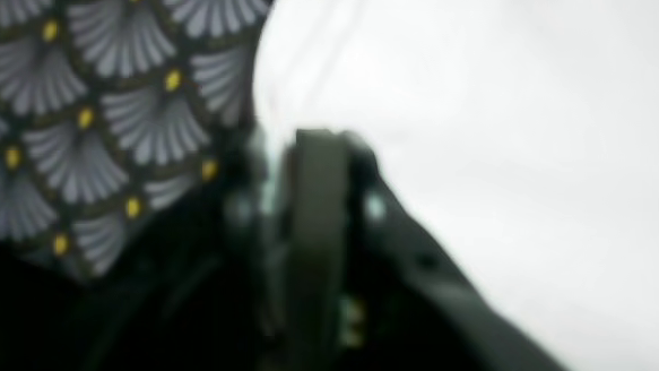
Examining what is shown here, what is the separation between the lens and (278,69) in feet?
0.531

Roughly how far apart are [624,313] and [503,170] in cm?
4.8

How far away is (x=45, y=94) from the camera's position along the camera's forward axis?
6.91 inches

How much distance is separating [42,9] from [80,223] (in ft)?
0.206

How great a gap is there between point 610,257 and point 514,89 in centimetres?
5.0

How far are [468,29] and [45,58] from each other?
0.119 m

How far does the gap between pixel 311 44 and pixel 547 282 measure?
3.41 inches

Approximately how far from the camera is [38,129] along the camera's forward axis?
0.580 ft

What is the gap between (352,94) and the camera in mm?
160

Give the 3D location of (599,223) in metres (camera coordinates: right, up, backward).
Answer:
(0.070, -0.010, -0.164)

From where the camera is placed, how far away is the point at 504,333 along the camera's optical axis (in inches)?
2.87

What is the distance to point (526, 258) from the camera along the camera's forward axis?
0.163 meters

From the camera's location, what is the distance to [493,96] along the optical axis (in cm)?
16.4

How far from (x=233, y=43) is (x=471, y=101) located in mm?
66

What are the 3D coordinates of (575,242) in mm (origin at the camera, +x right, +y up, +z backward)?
(64, -15, -164)

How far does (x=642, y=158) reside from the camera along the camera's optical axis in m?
0.164

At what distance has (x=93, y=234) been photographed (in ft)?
0.590

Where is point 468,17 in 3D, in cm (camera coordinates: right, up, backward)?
(3.5, 4.3, -16.1)
